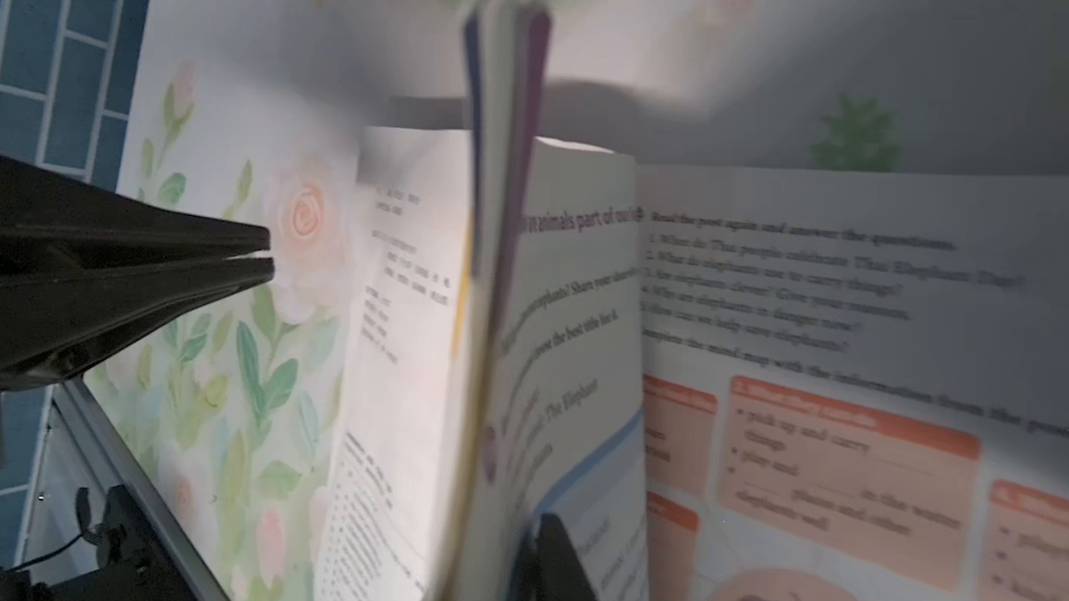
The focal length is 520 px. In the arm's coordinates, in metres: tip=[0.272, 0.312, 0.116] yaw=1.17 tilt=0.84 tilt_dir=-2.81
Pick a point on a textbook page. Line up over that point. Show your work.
Textbook page: pixel (933, 388)
Spot straight below the gripper: (670, 428)
Gap right in the picture ≈ 0.069 m
Gap up in the picture ≈ 0.018 m
Picture right, in the arm's axes = (cos(yaw), sin(yaw)) = (cos(1.17), sin(1.17)) = (0.390, 0.921)
Picture up, in the arm's axes = (-sin(yaw), cos(yaw)) = (-0.921, 0.390)
Move = gap right · picture right + gap up · picture up = 0.069 · (0.390, 0.921) + 0.018 · (-0.921, 0.390) = (0.010, 0.071) m
Target = tip + move = (0.272, 0.312) + (0.010, 0.071) = (0.282, 0.383) m
Length of the move = √(0.010² + 0.071²) = 0.072 m
Lined up before moving (within 0.02 m)? 0.072 ≥ 0.02, so no
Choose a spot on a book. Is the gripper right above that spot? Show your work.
Book: pixel (851, 404)
Spot straight below the gripper: (670, 428)
Gap right in the picture ≈ 0.051 m
Gap up in the picture ≈ 0.012 m
Picture right, in the arm's axes = (cos(yaw), sin(yaw)) = (cos(1.17), sin(1.17)) = (0.390, 0.921)
Picture up, in the arm's axes = (-sin(yaw), cos(yaw)) = (-0.921, 0.390)
Move = gap right · picture right + gap up · picture up = 0.051 · (0.390, 0.921) + 0.012 · (-0.921, 0.390) = (0.009, 0.052) m
Target = tip + move = (0.272, 0.312) + (0.009, 0.052) = (0.281, 0.364) m
Length of the move = √(0.009² + 0.052²) = 0.053 m
Lined up (within 0.02 m)? 0.053 ≥ 0.02, so no
